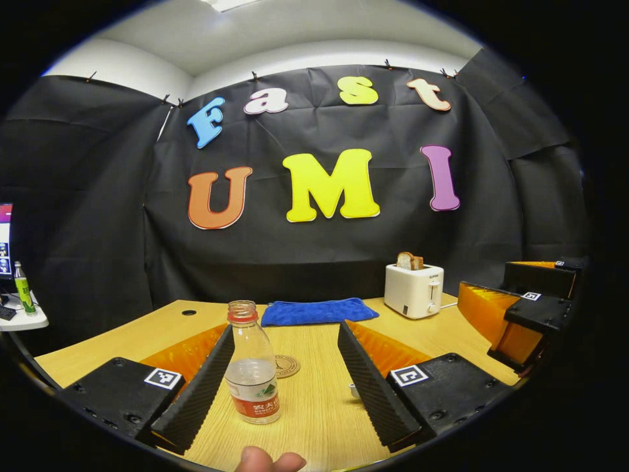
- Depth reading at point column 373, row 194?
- About 69.1 centimeters.
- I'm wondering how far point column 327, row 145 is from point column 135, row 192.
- They're about 87.2 centimeters apart.
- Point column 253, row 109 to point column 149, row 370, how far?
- Somewhere around 111.4 centimeters.
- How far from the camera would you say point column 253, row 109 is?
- That's 82.3 centimeters.
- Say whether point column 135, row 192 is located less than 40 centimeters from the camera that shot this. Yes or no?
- no
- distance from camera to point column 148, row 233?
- Its depth is about 70.6 centimeters.
